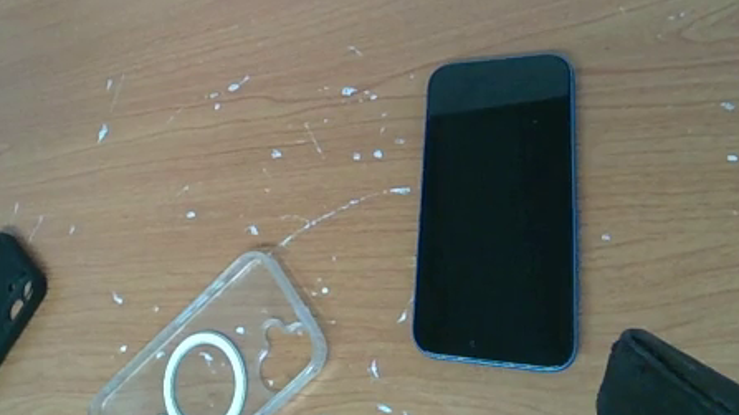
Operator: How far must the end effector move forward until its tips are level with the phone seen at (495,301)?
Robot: 0.150 meters.
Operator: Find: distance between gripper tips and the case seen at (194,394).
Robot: 0.294 meters.
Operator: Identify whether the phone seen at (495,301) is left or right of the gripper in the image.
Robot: Right.
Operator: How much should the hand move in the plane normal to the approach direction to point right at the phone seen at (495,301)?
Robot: Right: 0.091 meters, down: 0.130 meters.
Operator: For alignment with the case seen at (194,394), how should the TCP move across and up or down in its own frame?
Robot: Left: 0.054 meters, down: 0.227 meters.
